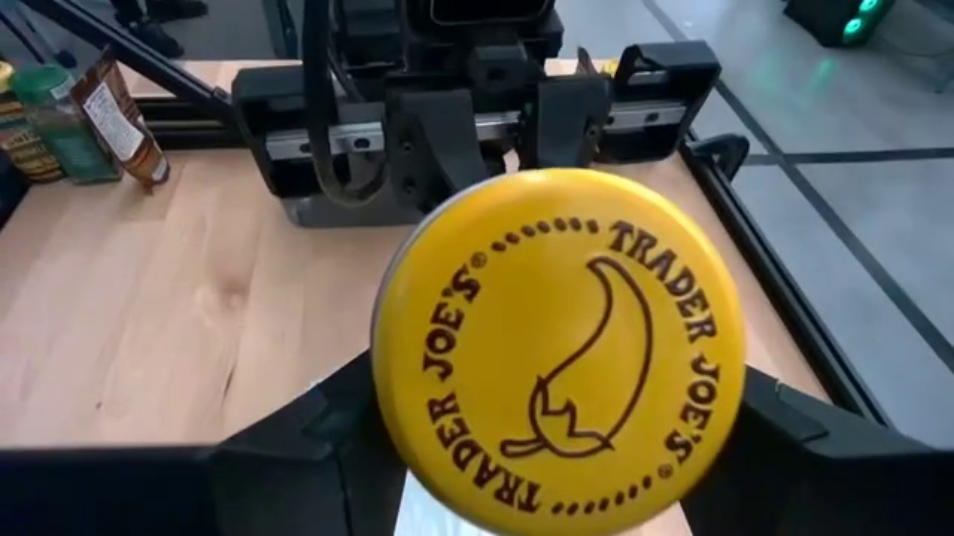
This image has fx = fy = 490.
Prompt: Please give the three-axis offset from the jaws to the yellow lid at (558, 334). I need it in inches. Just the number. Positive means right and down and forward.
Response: (0.0, -0.9, -1.5)

